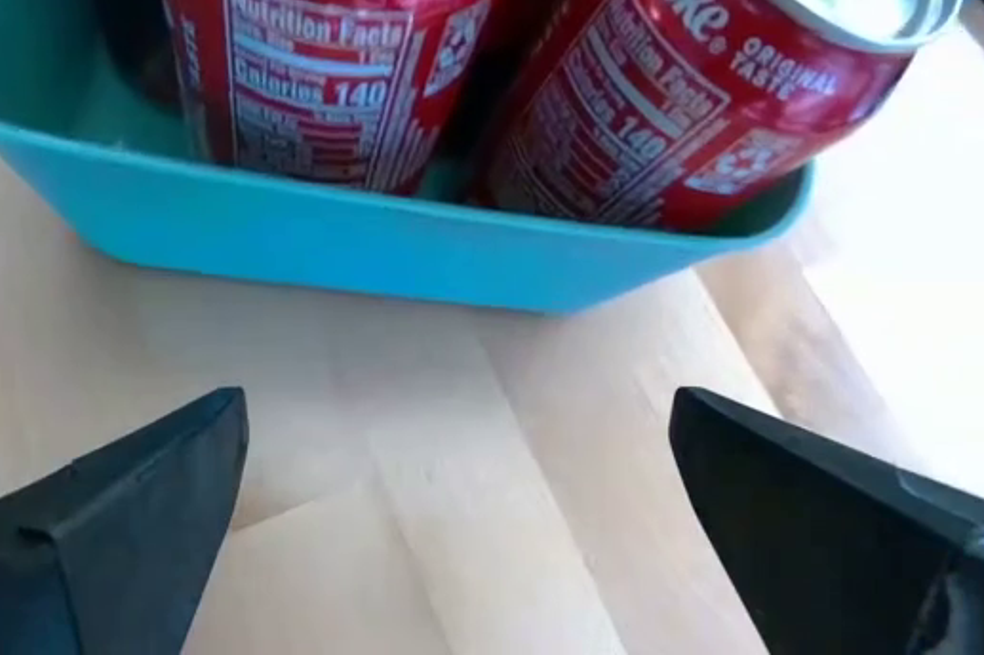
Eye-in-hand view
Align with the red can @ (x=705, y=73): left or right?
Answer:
The answer is right.
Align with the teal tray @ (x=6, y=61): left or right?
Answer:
The answer is left.
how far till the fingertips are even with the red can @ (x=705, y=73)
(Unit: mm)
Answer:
Roughly 37 millimeters.
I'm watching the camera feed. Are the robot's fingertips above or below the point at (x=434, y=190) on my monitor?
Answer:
The robot's fingertips appear below the point at (x=434, y=190) in the camera image.
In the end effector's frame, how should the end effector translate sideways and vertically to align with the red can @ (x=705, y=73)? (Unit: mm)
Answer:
Shift 48 millimeters right and 57 millimeters up.
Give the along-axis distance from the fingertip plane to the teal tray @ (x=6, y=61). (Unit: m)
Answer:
0.078 meters more.
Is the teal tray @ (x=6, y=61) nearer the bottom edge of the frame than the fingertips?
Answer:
No.
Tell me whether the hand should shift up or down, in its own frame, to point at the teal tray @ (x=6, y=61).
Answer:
The gripper should go up.
